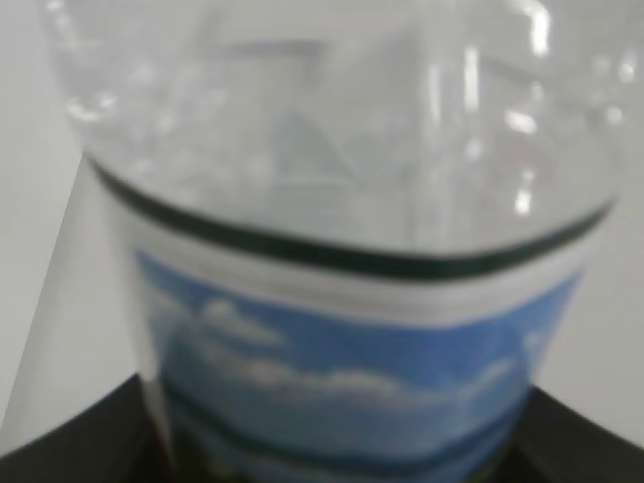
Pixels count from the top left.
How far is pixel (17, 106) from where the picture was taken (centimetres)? 37.6 centimetres
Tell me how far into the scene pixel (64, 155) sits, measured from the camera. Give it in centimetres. 44.2 centimetres
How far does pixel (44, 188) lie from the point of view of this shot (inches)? 16.2 inches
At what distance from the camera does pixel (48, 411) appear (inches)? 14.5 inches
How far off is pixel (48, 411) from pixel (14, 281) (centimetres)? 10.0 centimetres
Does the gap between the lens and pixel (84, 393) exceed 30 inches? nope
